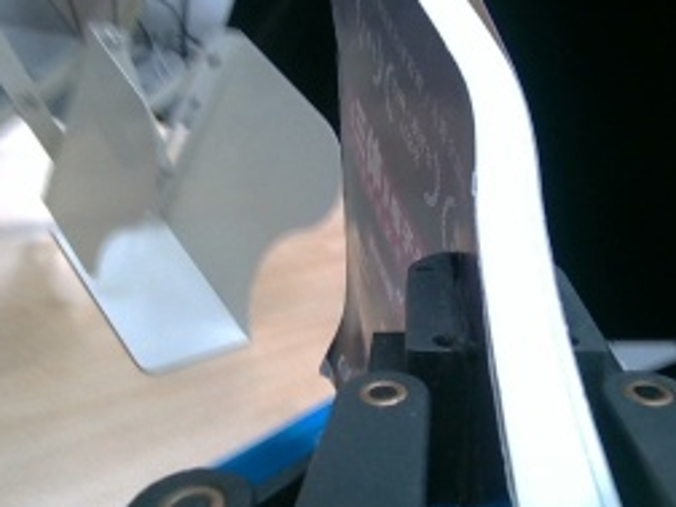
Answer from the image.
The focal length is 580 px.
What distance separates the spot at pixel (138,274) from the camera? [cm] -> ~44.4 centimeters
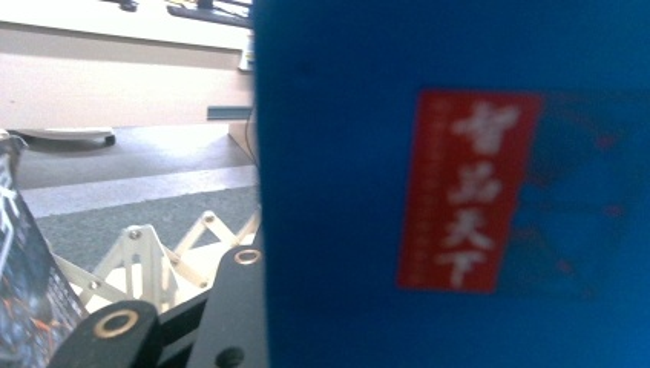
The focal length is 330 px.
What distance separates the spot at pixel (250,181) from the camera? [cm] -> ~181.7 centimeters
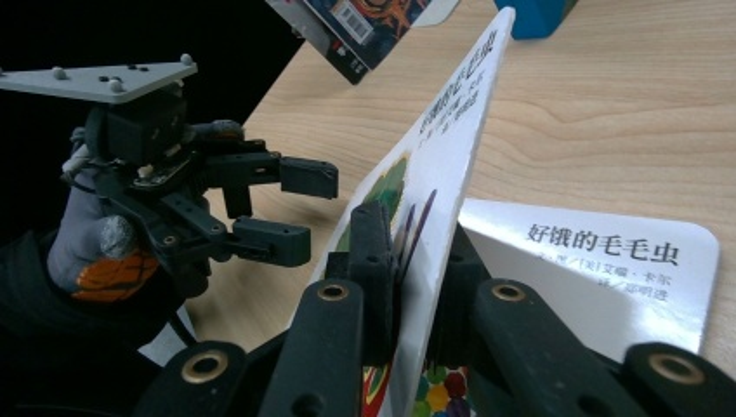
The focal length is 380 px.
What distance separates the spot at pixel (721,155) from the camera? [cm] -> ~14.1 centimeters
